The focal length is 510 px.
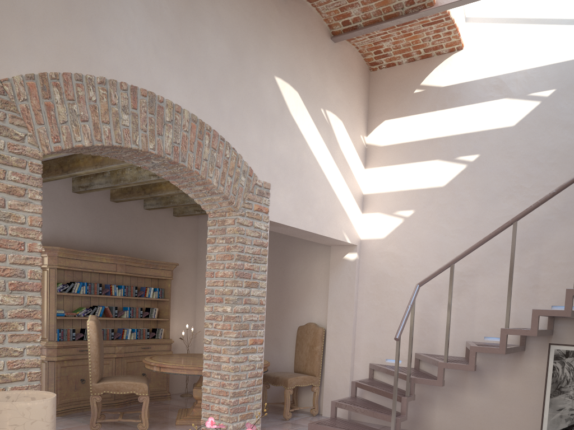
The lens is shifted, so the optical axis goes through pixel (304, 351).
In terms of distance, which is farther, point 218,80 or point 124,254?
point 124,254

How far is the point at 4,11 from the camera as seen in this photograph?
9.24 feet

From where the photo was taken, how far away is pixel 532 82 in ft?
17.3

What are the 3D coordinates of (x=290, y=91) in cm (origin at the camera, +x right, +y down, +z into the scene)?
(-13, -255, 499)

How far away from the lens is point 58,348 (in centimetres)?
593

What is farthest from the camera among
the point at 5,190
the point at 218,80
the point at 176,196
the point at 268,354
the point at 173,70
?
the point at 268,354

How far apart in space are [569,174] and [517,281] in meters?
1.15

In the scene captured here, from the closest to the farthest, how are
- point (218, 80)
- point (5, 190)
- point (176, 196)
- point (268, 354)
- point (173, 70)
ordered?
point (5, 190), point (173, 70), point (218, 80), point (176, 196), point (268, 354)

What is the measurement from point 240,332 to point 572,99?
4.03 meters

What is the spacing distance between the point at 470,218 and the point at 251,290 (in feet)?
8.80

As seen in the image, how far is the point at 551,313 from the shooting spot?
14.5ft

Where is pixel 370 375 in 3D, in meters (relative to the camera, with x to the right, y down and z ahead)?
(0.83, 0.31, 6.41)

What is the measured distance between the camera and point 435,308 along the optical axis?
5.93 metres

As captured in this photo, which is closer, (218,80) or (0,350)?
(0,350)

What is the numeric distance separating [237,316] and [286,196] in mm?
1385

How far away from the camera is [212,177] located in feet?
13.8

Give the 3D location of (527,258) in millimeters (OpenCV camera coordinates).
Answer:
(2356, -967, 5355)

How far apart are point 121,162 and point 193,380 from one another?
406 cm

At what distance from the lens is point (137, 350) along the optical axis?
693cm

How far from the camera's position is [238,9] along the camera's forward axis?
4.31 metres

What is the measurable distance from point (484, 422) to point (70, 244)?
5.38 metres

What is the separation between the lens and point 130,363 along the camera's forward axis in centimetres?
685

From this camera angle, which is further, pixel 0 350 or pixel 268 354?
pixel 268 354
